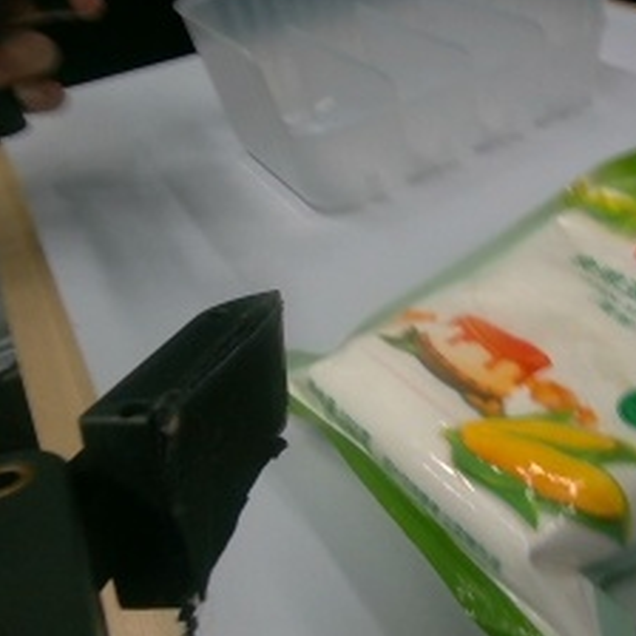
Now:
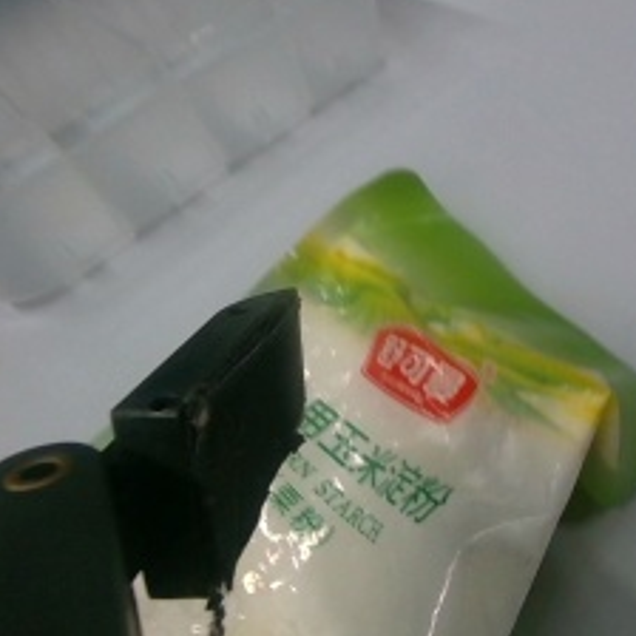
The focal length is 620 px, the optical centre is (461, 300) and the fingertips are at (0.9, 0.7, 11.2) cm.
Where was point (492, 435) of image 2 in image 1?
out of view
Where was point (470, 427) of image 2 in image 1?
out of view
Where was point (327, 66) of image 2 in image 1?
[555, 95]
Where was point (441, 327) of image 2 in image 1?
out of view
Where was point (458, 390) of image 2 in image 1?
out of view
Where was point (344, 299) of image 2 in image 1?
[612, 217]
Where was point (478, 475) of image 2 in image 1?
out of view
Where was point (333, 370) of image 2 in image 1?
[612, 253]
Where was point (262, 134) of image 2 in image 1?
[504, 131]
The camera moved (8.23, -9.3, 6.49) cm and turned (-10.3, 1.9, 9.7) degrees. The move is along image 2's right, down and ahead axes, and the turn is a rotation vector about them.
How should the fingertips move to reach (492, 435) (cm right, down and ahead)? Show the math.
Same point in image 1: out of view, so can't triangulate
Depth by eye ≈ 14.4 cm
Right of the camera = (x − centre x) × depth ÷ focal length = (492 − 461) × 14.4 ÷ 620 = 0.7 cm
Down from the camera = (y − centre y) × depth ÷ focal length = (435 − 300) × 14.4 ÷ 620 = 3.1 cm
Offset = (right, down, depth) − fingertips = (0.7, 3.1, 14.4) − (0.9, 0.7, 11.2) = (-0.2, 2.4, 3.2) cm
Between the fingers? no
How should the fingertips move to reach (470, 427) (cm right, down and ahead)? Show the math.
Same point in image 1: out of view, so can't triangulate
Depth by eye ≈ 15.2 cm
Right of the camera = (x − centre x) × depth ÷ focal length = (470 − 461) × 15.2 ÷ 620 = 0.2 cm
Down from the camera = (y − centre y) × depth ÷ focal length = (427 − 300) × 15.2 ÷ 620 = 3.1 cm
Offset = (right, down, depth) − fingertips = (0.2, 3.1, 15.2) − (0.9, 0.7, 11.2) = (-0.7, 2.4, 4.0) cm
Between the fingers? no
